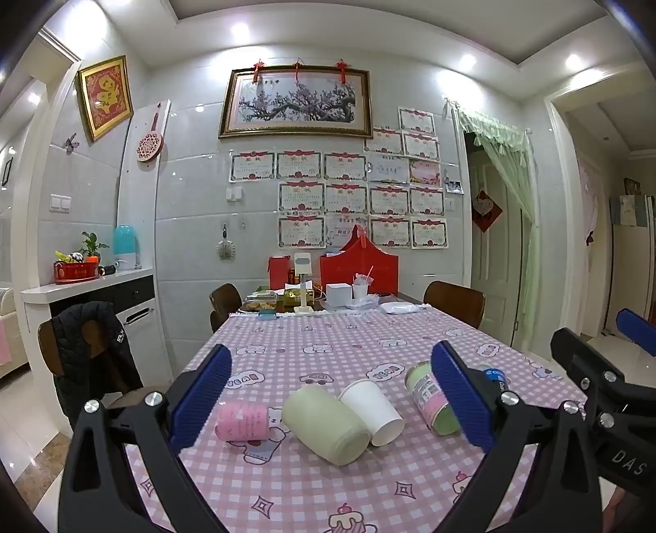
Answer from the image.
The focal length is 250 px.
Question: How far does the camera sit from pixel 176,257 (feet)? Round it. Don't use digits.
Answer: Four feet.

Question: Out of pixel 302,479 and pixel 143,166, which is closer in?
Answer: Pixel 302,479.

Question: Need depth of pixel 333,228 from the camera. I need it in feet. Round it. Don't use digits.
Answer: Five feet.

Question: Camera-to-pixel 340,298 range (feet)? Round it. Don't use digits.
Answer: Four feet.

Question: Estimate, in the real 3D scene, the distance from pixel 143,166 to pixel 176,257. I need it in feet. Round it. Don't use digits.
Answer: Two feet.

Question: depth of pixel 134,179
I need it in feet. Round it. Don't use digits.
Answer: Four feet.

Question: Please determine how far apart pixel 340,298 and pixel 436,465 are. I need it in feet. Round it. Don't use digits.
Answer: Three feet.

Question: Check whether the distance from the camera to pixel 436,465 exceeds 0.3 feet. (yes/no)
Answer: Yes.

